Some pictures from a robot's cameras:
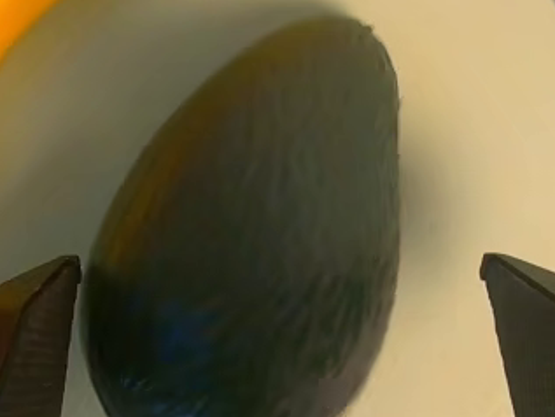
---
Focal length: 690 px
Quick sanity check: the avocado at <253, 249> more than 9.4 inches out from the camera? no
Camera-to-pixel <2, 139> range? 6.7 inches
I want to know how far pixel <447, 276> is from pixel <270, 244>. 2.9 inches
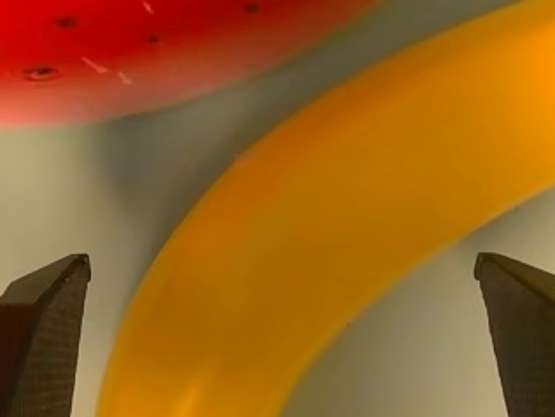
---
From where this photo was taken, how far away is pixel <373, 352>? 6.1 inches
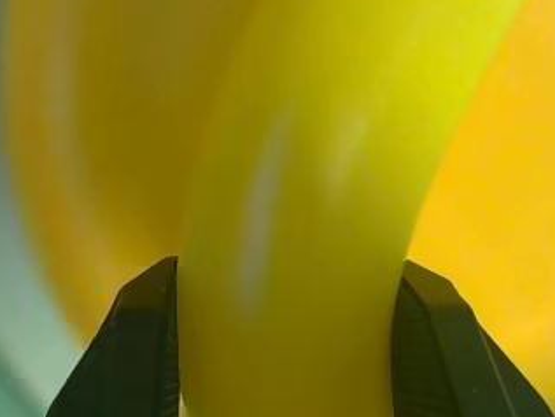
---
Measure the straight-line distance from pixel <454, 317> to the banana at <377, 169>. 1.0 inches
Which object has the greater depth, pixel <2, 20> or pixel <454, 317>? pixel <2, 20>
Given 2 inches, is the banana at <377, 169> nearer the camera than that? no
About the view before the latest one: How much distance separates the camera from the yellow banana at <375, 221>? 5.1 inches
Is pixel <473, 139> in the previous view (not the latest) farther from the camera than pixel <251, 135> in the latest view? yes
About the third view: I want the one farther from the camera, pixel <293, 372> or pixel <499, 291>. pixel <499, 291>
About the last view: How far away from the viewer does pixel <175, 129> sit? 6.0 inches
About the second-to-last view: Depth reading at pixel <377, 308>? 6.0 inches
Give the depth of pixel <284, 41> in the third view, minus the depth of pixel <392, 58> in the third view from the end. -3.0 inches
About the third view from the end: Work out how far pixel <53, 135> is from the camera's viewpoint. 6.7 inches
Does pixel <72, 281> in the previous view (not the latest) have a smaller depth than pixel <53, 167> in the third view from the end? yes
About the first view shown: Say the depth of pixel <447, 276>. 6.8 inches
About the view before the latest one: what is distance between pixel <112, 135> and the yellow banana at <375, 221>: 2.5 inches
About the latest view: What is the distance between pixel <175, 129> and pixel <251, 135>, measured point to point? 2.3 inches
